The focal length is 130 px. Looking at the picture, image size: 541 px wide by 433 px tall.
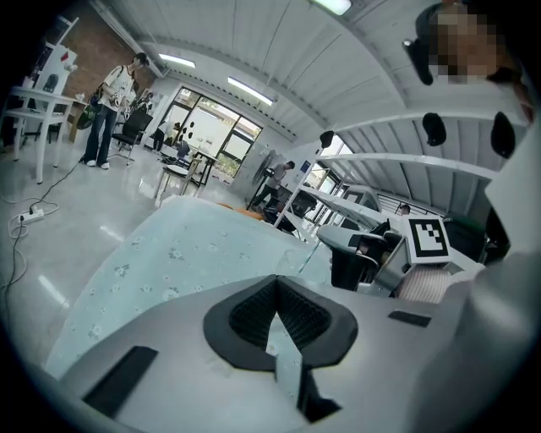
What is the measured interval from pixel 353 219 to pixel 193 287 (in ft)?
4.71

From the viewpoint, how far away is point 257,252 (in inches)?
14.39

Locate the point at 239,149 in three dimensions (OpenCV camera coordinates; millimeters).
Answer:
(-1132, -2273, 4055)

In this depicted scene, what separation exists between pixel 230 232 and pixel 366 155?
1091 millimetres

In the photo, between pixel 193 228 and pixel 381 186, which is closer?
pixel 193 228

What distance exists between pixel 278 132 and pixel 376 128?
3.90 metres

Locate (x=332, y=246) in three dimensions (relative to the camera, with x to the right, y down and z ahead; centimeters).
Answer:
(10.1, 5.3, 19.9)

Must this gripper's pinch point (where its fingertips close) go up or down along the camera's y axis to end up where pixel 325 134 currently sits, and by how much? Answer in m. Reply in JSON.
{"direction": "up", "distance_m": 1.019}

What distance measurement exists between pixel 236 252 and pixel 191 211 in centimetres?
19.5

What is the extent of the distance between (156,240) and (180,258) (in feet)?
0.20

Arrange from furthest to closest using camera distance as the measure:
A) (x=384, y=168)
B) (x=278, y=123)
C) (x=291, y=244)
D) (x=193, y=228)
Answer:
(x=278, y=123)
(x=384, y=168)
(x=291, y=244)
(x=193, y=228)

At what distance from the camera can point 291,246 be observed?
54.3 centimetres

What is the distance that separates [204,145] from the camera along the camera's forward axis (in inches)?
149.20

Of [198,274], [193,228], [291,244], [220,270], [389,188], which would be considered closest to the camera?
[198,274]

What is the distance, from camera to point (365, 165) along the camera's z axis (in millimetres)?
945

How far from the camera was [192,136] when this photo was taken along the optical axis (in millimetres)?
3604

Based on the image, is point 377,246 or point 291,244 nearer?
point 377,246

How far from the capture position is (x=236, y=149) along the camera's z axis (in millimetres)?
4030

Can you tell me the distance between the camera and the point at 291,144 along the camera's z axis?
14.165ft

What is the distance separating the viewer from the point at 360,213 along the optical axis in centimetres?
69.9

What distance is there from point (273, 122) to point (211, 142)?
88.61 inches

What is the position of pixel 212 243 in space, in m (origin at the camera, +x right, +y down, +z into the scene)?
(-0.145, 0.070, 0.289)

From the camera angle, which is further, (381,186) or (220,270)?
(381,186)

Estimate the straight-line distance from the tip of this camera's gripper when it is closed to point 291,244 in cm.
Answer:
46.2

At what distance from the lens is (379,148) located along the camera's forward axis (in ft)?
3.61

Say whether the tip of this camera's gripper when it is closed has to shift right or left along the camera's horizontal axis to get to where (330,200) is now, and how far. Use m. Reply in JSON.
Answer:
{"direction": "right", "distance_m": 0.468}

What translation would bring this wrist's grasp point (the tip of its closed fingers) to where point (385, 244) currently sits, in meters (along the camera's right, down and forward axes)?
(0.159, -0.009, 0.041)
